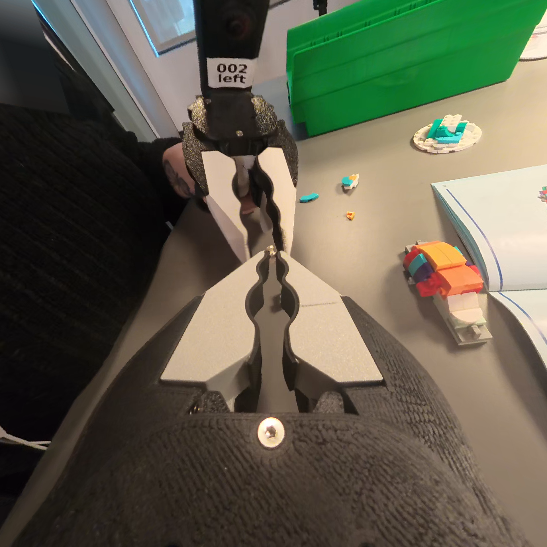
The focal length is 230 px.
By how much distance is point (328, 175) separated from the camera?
0.286m

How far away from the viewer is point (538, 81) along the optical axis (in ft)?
0.924

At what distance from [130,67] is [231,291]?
11.260 ft

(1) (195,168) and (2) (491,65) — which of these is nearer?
(1) (195,168)

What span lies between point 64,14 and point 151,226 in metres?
3.184

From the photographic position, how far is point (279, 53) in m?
2.204

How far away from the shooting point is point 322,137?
0.350 meters

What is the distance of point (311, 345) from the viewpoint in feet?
0.245

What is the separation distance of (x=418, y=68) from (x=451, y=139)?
12.1 cm

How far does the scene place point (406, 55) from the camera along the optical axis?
0.275 meters

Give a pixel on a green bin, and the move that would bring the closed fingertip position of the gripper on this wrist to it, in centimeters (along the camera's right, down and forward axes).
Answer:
(414, 65), offset (17.4, -24.3, 12.9)

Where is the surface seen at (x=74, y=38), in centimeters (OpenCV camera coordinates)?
(-176.7, -208.8, 203.8)

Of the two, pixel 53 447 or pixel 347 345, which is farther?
pixel 53 447

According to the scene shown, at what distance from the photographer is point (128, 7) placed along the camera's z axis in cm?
215.2

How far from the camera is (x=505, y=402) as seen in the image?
0.391 ft

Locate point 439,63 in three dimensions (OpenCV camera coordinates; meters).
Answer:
(0.204, -0.258, 0.282)

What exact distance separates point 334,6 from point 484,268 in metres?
2.893

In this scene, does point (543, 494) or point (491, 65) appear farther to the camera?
point (491, 65)
